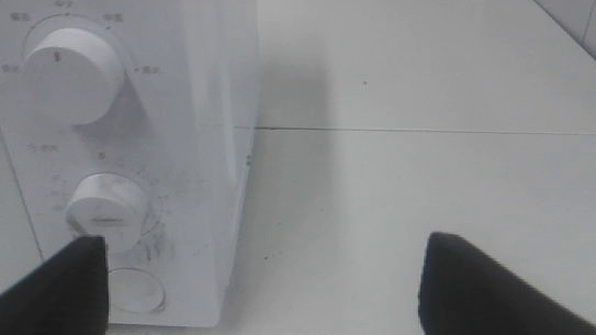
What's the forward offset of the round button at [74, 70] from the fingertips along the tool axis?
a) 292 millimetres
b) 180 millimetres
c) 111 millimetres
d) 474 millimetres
c)
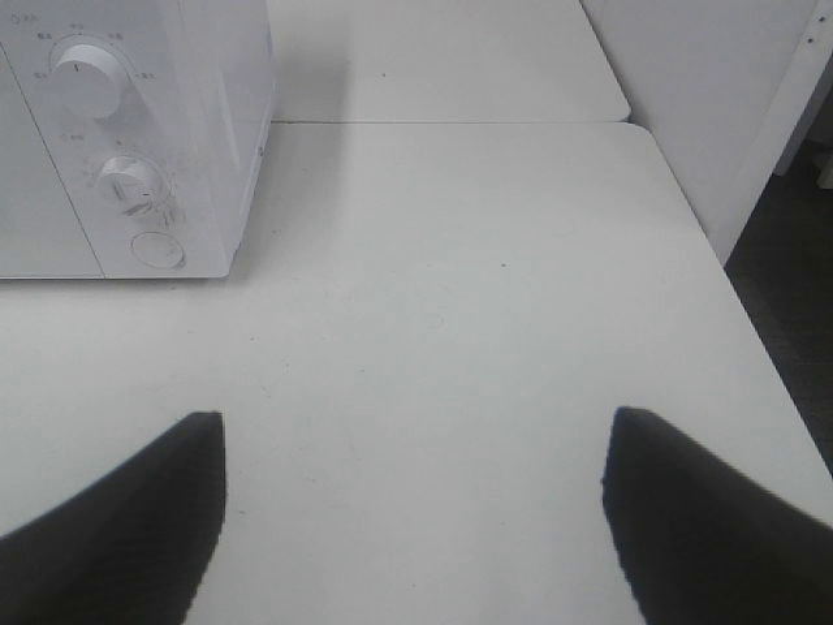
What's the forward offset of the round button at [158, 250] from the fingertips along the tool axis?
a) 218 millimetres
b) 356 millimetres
b)
